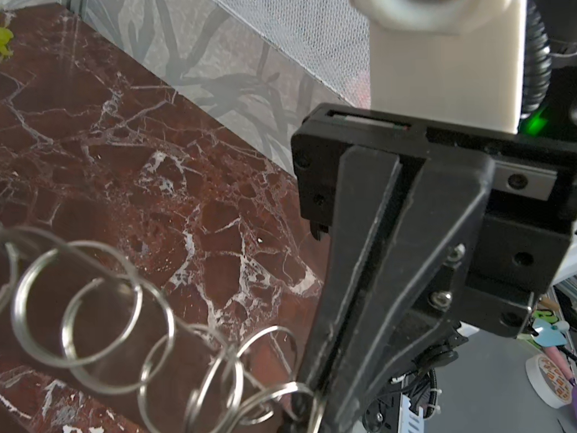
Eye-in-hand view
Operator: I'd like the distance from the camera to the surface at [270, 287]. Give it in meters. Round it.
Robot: 0.54 meters.
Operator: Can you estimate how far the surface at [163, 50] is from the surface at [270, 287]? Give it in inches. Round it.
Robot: 20 inches.
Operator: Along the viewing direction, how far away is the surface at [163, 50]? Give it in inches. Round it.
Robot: 30 inches.
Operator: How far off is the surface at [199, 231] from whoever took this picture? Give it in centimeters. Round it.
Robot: 54 centimeters.
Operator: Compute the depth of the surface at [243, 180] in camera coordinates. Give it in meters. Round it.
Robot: 0.66 meters.
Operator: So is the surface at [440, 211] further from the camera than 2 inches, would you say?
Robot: Yes.
